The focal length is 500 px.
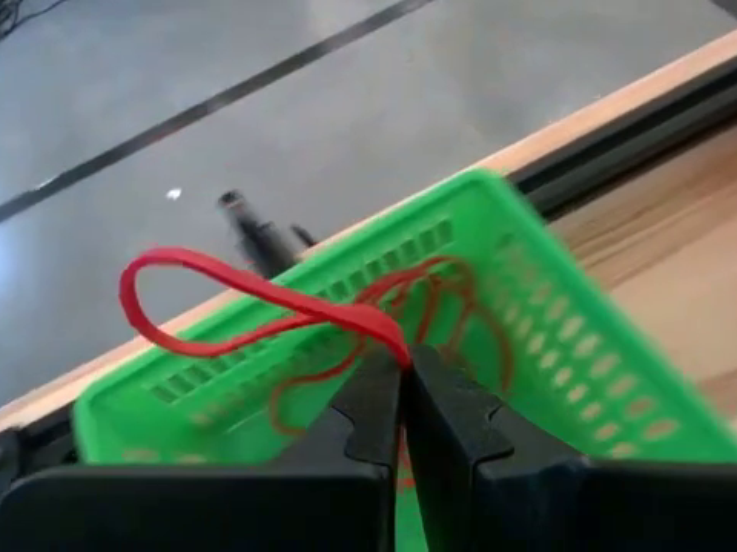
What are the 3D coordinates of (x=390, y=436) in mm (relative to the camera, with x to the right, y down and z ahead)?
(3, 21, 65)

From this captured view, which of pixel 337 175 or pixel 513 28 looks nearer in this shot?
pixel 337 175

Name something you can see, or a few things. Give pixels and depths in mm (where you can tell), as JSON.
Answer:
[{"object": "red rubber band", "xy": [232, 313]}, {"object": "green basket", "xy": [538, 331], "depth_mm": 164}]

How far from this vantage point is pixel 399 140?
53.52 inches

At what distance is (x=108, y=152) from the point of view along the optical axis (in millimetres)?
1576

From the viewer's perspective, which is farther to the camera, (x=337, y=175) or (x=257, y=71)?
(x=257, y=71)

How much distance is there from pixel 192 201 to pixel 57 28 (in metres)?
1.252

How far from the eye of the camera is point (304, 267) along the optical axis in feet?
0.513

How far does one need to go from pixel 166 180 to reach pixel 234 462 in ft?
4.721

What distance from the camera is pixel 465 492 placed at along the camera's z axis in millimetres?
63

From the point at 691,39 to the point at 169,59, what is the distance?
1614mm

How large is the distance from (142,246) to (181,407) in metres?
1.332

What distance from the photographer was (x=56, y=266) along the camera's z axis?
1401 millimetres

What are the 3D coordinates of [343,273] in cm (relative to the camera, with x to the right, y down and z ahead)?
(-0.8, -0.1, 16.2)

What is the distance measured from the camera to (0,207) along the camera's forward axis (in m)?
1.569

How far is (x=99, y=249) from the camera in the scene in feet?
4.581

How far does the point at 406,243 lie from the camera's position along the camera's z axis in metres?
0.164
